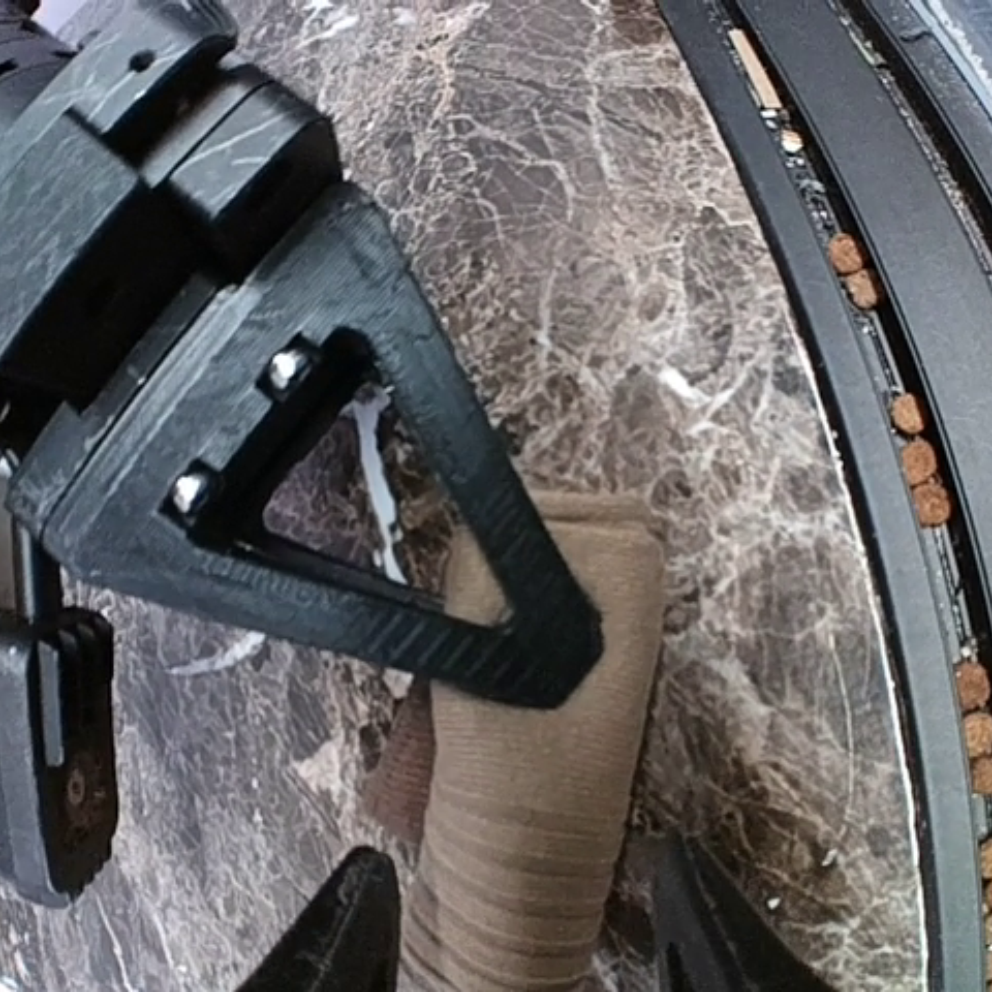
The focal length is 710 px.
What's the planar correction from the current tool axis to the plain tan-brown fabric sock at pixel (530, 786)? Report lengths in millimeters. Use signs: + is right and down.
1, -3

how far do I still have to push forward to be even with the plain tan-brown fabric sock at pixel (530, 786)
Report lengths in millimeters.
15

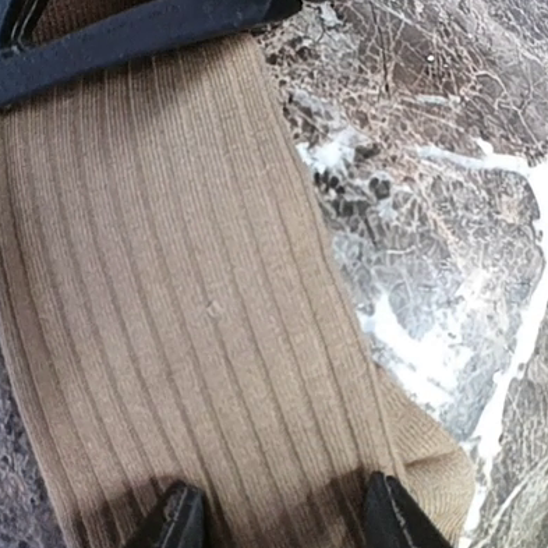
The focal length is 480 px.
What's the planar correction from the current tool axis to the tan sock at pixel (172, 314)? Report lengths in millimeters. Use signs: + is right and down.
-25, -32

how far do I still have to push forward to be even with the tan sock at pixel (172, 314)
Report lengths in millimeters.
24

